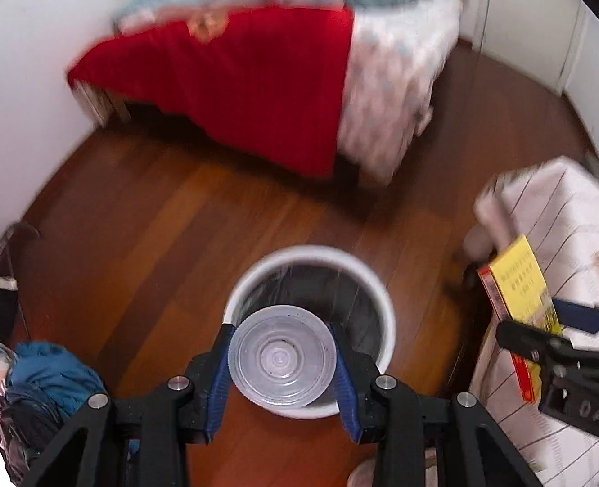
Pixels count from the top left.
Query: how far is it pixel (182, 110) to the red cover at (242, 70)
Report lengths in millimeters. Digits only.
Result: 332
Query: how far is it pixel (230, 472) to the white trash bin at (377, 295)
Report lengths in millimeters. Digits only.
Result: 527
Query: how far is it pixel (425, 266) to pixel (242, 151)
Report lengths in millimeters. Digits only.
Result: 707
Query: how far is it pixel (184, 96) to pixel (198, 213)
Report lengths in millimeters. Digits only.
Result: 382
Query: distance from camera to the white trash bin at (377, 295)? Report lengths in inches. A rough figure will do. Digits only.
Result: 15
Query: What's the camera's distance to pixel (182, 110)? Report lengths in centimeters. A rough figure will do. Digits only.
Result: 79
